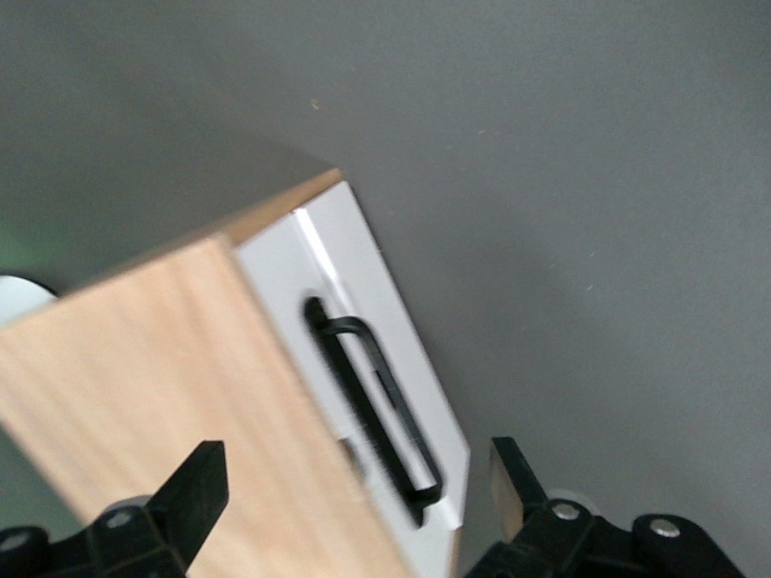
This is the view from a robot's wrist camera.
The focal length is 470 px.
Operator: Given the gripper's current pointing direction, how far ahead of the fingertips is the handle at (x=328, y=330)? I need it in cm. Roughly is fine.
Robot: About 15 cm
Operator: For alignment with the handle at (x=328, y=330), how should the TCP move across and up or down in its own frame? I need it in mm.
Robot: 31 mm to the left, then 25 mm up
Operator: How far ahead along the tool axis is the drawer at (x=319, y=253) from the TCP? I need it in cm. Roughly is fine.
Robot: About 18 cm
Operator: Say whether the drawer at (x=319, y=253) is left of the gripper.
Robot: Yes
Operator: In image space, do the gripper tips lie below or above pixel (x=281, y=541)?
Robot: Above
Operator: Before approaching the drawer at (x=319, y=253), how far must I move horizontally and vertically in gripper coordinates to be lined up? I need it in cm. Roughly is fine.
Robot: 4 cm to the left, then 8 cm up
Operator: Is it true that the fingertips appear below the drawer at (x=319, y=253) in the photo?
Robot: Yes
